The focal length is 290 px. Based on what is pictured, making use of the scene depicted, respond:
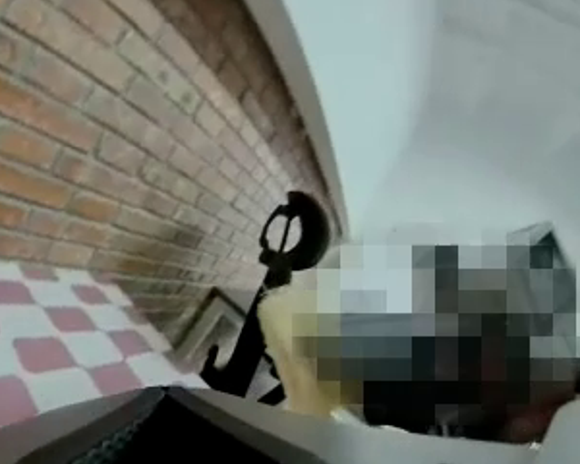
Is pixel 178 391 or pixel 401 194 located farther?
pixel 401 194

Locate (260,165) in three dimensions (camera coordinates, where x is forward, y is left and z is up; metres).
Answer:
(0.993, 0.093, 0.224)

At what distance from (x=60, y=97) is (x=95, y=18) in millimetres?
141

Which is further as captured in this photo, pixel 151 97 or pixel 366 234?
pixel 366 234

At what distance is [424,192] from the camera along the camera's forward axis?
9.669 feet

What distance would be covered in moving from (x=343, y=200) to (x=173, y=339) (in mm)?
1152

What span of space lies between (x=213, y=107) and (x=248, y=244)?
67.8 centimetres

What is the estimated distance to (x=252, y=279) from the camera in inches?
59.30

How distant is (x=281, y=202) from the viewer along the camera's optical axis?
1310mm

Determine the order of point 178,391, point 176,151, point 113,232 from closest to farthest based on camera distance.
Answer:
point 178,391, point 113,232, point 176,151

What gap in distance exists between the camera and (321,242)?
63.2 cm

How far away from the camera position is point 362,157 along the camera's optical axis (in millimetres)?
1557

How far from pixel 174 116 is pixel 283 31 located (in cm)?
29.9

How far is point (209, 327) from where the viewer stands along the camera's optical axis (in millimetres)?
1129

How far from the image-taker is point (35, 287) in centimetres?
36.3

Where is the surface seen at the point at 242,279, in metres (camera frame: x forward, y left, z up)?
(1.396, 0.216, -0.227)

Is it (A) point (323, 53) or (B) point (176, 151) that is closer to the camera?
(B) point (176, 151)

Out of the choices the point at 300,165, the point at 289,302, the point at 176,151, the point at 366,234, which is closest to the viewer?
the point at 289,302

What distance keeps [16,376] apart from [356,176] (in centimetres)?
163.7

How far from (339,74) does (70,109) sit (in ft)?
2.404

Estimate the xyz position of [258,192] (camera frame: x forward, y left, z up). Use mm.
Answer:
(1073, 110, 143)

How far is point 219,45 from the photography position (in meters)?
0.583

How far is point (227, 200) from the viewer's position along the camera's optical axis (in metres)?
0.920
